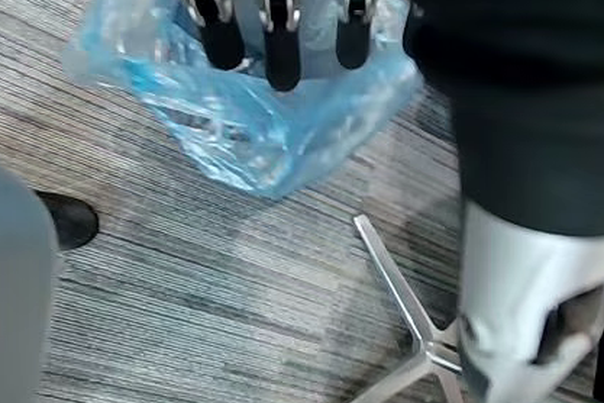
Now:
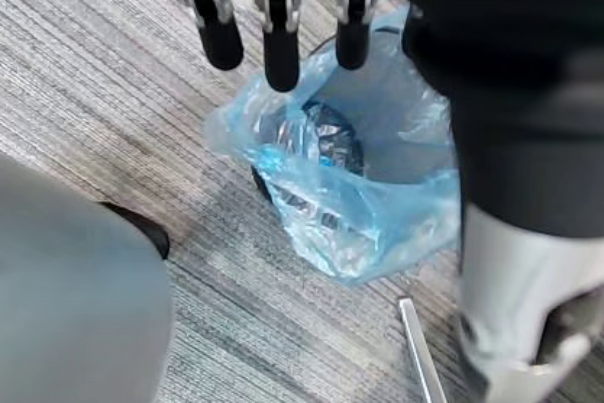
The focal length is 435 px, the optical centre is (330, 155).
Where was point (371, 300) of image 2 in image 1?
[326, 225]
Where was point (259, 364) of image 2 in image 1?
[228, 312]
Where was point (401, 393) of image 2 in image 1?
[375, 304]
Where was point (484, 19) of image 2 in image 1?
on the gripper
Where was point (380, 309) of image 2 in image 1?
[337, 231]
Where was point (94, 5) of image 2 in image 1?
out of view
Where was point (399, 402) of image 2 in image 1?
[374, 313]
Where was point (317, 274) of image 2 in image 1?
[264, 211]
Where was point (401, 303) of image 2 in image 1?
[357, 221]
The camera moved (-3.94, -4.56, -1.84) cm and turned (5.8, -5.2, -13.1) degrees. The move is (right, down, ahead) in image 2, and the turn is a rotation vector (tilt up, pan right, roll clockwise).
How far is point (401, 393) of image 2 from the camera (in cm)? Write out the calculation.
In image 1: (375, 304)
Lens distortion: small
Corrected for the turn = (375, 304) rotated by (-5.8, 5.2, 13.1) degrees = (376, 368)
Shift in x = 376 − 401 = -25 px
Pixels from centre = 376 − 330 = 46 px
Depth = (focal length × move right − pixels from centre × move ahead) ÷ shift = (435 × (-3.94) − 46 × (-1.84)) ÷ (-25) = (-1713.9 − (-84.64)) ÷ (-25) = -1629.26 ÷ (-25) = 65.2 cm
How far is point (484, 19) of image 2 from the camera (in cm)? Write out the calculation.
In image 1: it moves with the camera, so can't triangulate
Depth ≈ 4.7 cm
